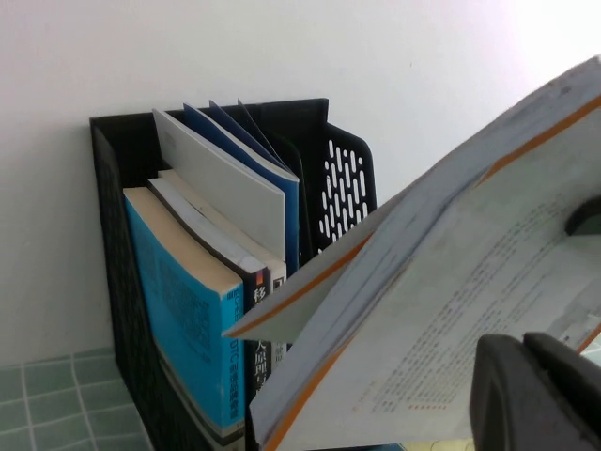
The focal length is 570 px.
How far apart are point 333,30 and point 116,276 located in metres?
0.330

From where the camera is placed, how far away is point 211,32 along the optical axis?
0.539 m

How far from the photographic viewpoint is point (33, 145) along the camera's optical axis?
51.4 cm

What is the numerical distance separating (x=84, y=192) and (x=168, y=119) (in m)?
0.133

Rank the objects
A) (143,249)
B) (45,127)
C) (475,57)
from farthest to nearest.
(475,57) → (45,127) → (143,249)

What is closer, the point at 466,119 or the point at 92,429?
the point at 92,429

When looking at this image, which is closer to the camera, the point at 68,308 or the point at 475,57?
the point at 68,308

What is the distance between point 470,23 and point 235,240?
445 millimetres

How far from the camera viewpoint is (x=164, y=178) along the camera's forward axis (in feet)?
1.568

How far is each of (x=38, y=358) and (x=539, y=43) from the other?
698mm

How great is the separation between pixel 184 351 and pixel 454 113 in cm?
47.7

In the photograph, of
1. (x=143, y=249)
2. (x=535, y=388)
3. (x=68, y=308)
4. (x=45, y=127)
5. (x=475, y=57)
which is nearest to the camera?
(x=535, y=388)

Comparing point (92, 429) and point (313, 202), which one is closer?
point (92, 429)

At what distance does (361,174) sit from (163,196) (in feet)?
0.736

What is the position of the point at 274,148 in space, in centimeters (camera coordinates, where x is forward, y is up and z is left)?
(58.5, 8.5, 2.8)

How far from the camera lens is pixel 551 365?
0.099 m

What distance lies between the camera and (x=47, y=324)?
1.968 ft

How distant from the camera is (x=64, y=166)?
535 millimetres

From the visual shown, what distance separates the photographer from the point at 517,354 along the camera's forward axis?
102 millimetres

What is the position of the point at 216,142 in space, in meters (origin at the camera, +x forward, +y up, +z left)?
(0.460, 0.072, 0.069)

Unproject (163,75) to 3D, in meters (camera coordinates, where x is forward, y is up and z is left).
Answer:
(0.537, 0.146, 0.129)

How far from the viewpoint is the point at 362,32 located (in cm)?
61.0

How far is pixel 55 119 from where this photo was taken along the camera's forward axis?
0.513 metres
